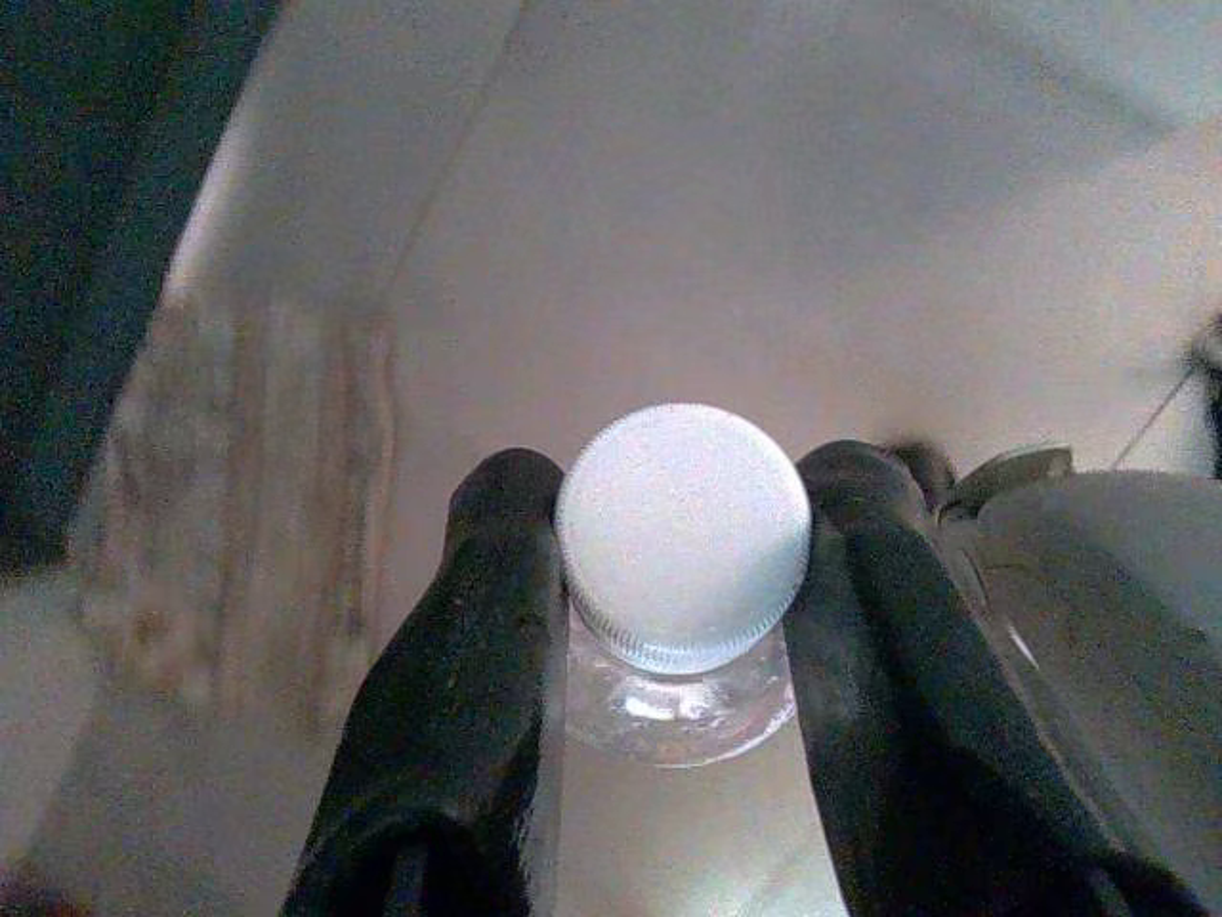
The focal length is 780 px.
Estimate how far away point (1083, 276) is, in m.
0.582
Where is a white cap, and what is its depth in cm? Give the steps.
Pixel: (684, 507)
Edge pixels: (590, 625), (774, 442)
Size in pixels = √((774 - 590)² + (625 - 442)²) = 260 px
Physical size ≈ 2.8 cm
Distance from the camera = focal length × physical size / size in pixels = 780 × 2.8 / 260 = 8.4 cm
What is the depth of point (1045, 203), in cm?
57.7
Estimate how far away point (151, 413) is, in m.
0.701
